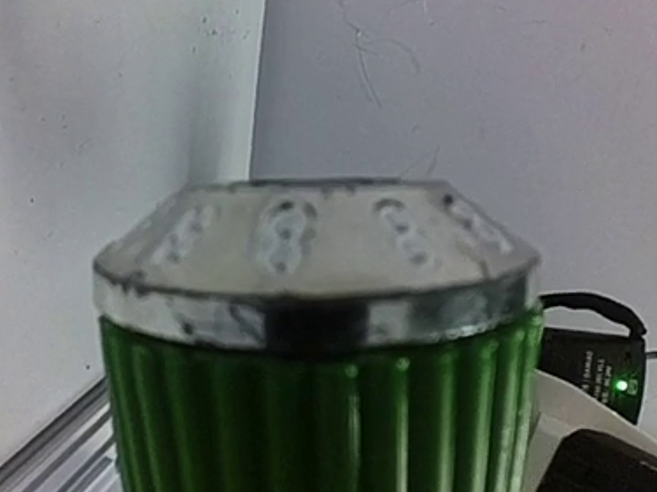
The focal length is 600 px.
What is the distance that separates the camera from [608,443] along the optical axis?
17.6cm

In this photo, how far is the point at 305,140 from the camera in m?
0.742

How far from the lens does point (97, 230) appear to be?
1.426ft

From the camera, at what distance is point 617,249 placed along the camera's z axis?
684 millimetres

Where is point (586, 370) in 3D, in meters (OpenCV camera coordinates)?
(0.116, 0.058, 0.251)

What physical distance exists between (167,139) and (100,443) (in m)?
0.273

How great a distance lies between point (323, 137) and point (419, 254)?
693 mm

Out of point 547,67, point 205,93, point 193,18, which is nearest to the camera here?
point 193,18

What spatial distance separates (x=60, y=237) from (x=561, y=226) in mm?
562

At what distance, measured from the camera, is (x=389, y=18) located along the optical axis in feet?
2.194

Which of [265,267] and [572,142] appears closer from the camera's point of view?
[265,267]

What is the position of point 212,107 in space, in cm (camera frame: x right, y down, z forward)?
(-11.9, -14.0, 59.0)

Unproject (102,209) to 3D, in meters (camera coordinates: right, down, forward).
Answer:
(-0.174, -0.026, 0.437)

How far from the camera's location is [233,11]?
1.924 feet

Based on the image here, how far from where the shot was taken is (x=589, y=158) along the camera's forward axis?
2.166 ft

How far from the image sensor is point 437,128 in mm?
697

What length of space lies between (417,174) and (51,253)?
1.513 feet

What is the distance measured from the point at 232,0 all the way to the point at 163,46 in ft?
0.458

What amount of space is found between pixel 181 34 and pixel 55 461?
0.371 m

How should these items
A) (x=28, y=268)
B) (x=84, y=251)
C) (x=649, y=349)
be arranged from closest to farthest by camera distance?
1. (x=28, y=268)
2. (x=84, y=251)
3. (x=649, y=349)

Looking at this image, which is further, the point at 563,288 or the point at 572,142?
the point at 563,288

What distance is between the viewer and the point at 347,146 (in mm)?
731

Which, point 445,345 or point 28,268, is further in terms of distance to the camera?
point 28,268
